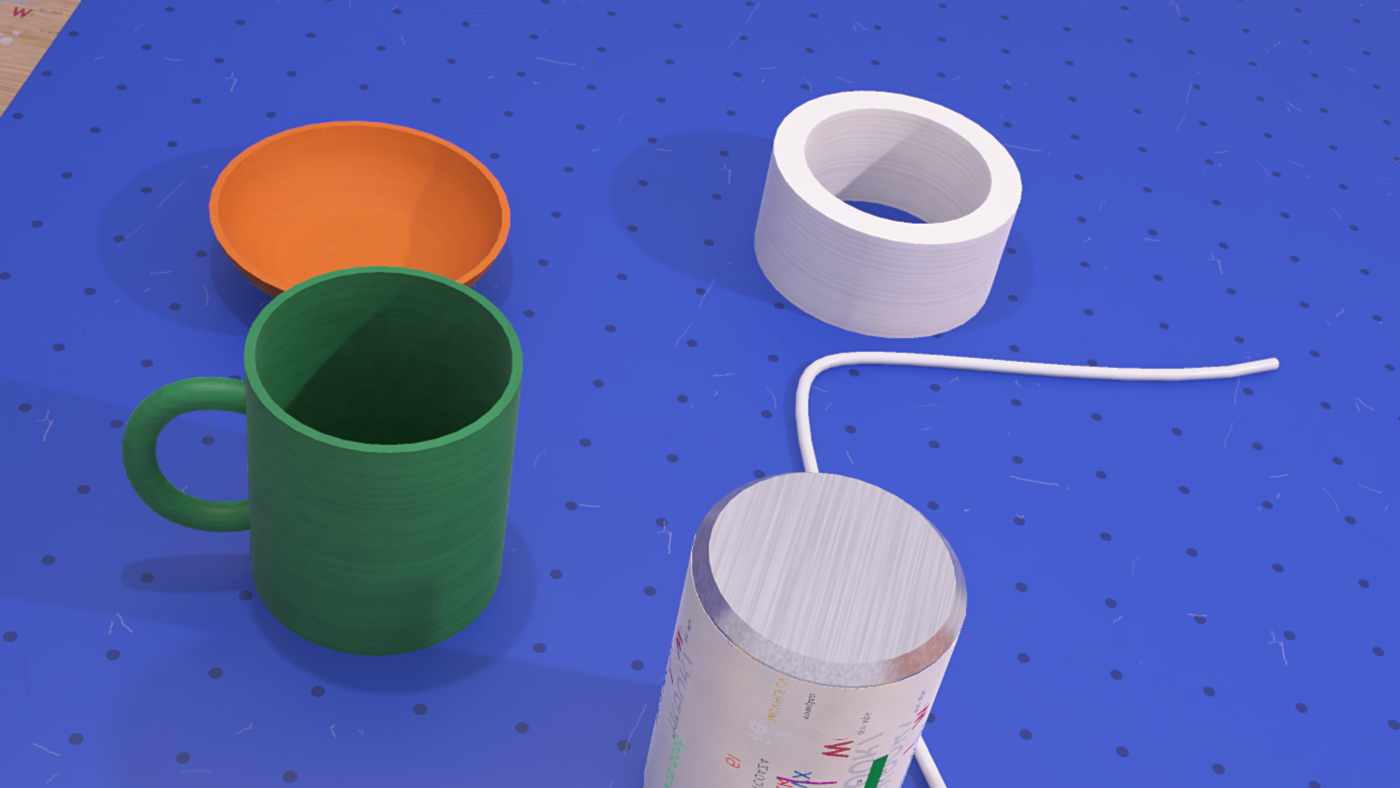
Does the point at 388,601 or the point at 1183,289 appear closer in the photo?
the point at 388,601

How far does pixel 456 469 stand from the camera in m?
0.528

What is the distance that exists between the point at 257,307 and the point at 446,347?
0.425 feet

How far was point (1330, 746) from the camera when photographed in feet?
1.980

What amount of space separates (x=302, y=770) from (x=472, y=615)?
76 mm

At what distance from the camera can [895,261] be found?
0.696 meters

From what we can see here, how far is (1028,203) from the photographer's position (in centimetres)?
80.2

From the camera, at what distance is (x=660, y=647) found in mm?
593

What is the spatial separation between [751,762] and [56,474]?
269 mm

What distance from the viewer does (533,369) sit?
2.228 feet

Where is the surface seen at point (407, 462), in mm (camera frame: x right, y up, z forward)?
(-83, -19, 517)

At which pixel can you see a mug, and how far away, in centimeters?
(355, 506), 52.7 centimeters

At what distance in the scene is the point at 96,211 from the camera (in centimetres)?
70.8

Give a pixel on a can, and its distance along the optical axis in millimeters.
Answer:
(806, 639), 461 millimeters

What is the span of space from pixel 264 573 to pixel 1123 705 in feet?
0.923

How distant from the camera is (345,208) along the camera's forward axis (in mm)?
724

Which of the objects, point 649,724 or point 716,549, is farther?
point 649,724

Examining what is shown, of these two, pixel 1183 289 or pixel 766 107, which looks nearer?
pixel 1183 289

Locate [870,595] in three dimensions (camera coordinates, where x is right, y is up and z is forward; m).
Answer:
(0.044, -0.052, 0.474)
